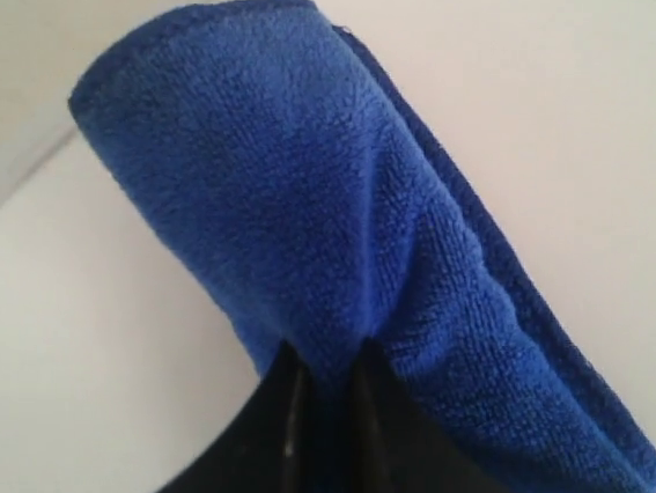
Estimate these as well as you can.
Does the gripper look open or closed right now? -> The gripper looks mostly closed, with its fingertips near each other.
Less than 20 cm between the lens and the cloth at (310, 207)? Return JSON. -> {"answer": true}
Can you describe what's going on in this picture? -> A close-up view shows a folded, fuzzy blue cloth in front of a pale, blurry background. Dark gripper fingers reach in from the bottom of the view, where the cloth is creased between them.
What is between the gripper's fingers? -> A folded blue cloth is between the gripper's fingers.
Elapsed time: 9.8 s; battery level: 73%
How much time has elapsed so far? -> The elapsed time is 9.8 s.
